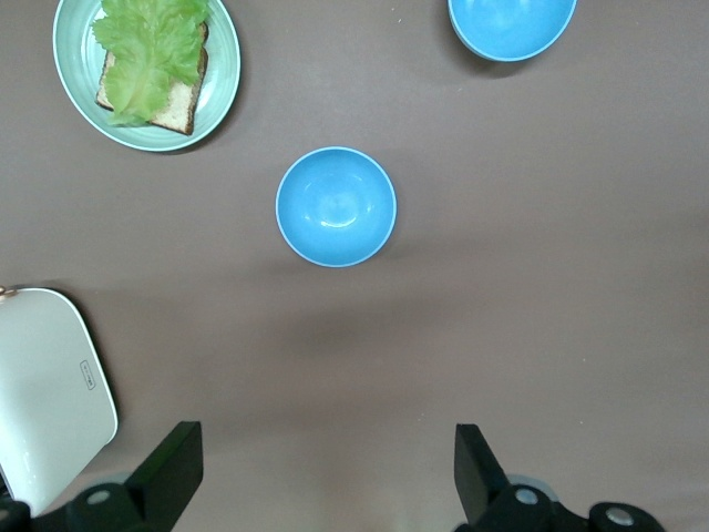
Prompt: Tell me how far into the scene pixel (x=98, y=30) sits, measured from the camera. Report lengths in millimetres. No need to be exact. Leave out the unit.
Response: 440

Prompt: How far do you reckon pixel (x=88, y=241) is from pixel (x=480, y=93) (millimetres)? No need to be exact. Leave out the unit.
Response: 513

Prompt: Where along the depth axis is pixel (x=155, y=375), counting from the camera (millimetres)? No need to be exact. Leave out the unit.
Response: 579

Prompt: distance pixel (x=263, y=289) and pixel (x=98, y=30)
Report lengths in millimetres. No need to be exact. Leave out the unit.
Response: 330

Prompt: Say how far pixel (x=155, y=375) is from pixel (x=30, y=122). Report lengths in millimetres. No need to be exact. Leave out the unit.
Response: 344

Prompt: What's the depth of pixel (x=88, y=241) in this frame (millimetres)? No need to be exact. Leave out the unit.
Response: 534

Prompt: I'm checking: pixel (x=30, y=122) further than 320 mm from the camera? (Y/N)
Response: Y

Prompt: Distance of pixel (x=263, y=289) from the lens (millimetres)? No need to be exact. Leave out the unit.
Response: 554

